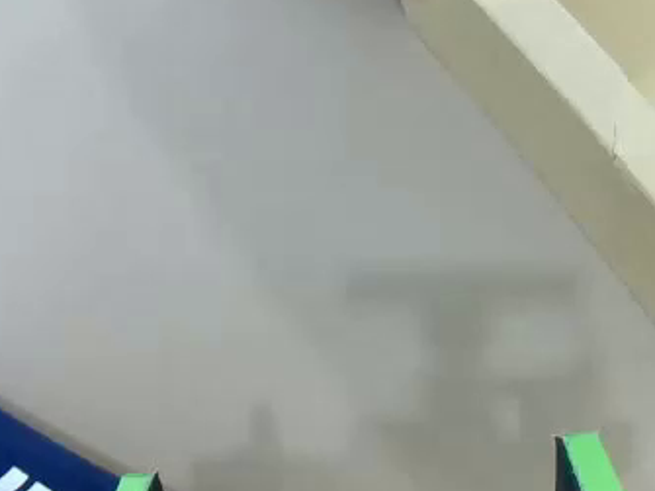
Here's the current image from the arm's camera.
Which lies at the greater depth: the spot at pixel (163, 137) or the spot at pixel (554, 413)?
The spot at pixel (163, 137).
Could you tell me how far apart the spot at pixel (272, 196) and the spot at pixel (163, 137) really are?
5.3 centimeters.
Estimate depth: the spot at pixel (272, 196).
26.6 centimeters.
At what distance from the camera does the spot at pixel (6, 327) appear?
28.1 centimeters.
Give me the depth of the spot at pixel (519, 151).
24.7 centimeters.
Estimate the true distance between the spot at pixel (6, 327) and the spot at pixel (554, 413).
22.3 centimeters.
I need the actual distance from the spot at pixel (577, 14) to the spot at pixel (519, 151), not the on-screen one.
6.2 centimeters.
What's the depth to the spot at pixel (577, 14)?
25.2 centimeters.
